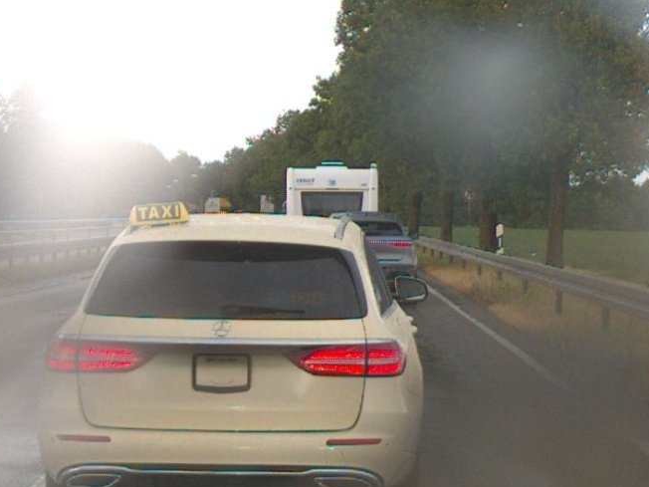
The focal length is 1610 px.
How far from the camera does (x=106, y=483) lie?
7.01 metres

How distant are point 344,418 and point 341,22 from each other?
60.9m

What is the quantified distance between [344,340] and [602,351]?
34.2ft

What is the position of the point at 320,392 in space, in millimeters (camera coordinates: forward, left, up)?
(7006, 17, -618)

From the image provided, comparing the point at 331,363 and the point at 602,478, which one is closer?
the point at 331,363

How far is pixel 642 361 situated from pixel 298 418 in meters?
8.95

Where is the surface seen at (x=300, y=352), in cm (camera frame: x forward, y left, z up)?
(703, 10, -45)

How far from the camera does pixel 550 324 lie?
20566 millimetres

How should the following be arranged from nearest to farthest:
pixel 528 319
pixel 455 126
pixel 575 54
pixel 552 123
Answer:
pixel 528 319 < pixel 552 123 < pixel 575 54 < pixel 455 126

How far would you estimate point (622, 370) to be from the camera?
15.1 m

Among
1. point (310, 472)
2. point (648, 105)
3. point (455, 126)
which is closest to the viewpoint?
point (310, 472)

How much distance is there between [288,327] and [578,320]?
15.1 m

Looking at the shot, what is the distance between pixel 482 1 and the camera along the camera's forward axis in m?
40.7

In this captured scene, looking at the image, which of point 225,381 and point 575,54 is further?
point 575,54

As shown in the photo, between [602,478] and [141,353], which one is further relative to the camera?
[602,478]

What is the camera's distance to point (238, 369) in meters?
7.04

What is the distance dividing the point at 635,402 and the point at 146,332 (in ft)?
22.2

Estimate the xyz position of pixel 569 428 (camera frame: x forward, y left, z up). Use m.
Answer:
(11.52, -1.76, -1.27)

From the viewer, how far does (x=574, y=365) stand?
16.0 m

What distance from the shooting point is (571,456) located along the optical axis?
10.2 m

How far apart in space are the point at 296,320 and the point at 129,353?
73 cm

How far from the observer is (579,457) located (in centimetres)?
1026

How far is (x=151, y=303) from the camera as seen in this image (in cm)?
713
